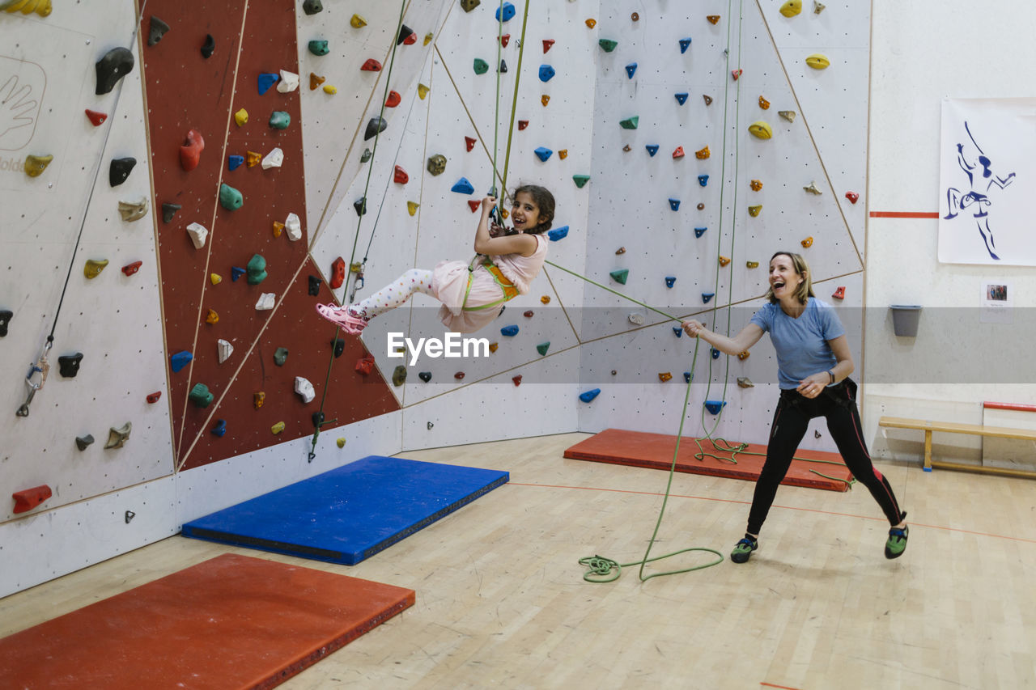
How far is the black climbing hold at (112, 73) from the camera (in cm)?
293.8
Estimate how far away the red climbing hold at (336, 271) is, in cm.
429.7
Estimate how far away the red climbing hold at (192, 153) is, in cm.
331.8
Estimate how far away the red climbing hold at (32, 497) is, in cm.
289.3
